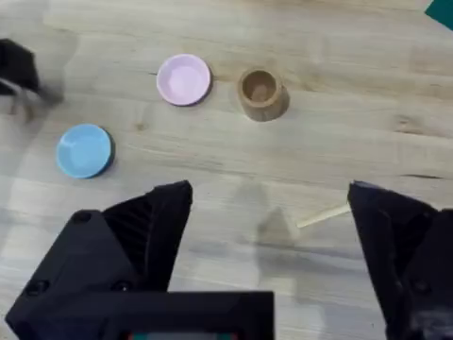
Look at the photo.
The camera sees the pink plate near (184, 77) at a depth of fifty-one centimetres.
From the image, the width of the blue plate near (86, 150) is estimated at eight centimetres.
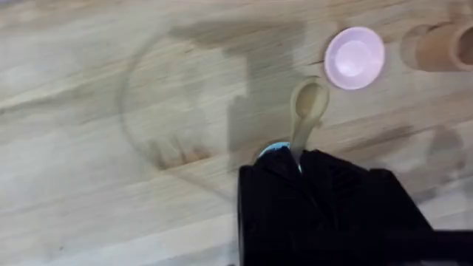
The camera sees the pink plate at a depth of thirty-six centimetres.
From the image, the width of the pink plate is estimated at eight centimetres.
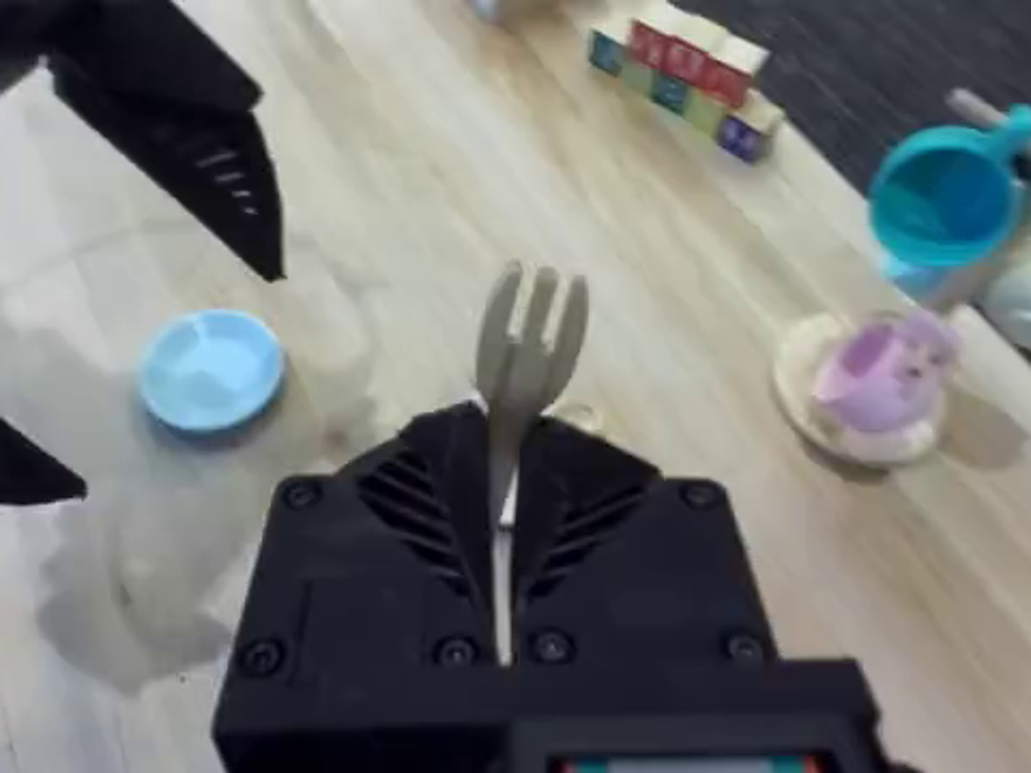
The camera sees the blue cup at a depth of thirty-four centimetres.
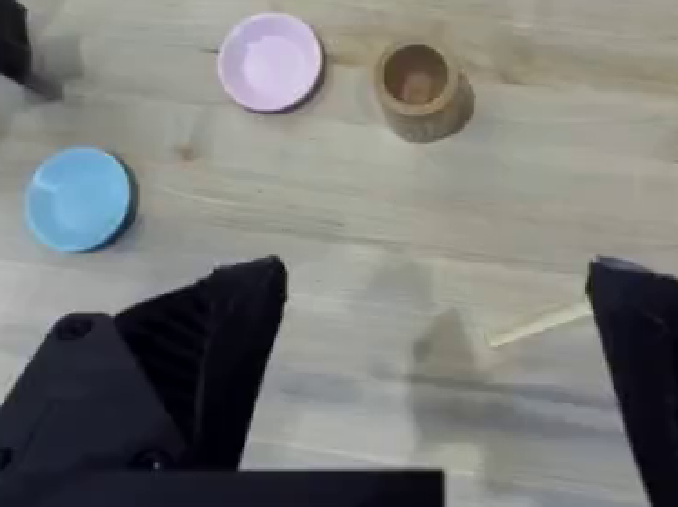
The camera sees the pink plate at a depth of fifty-one centimetres.
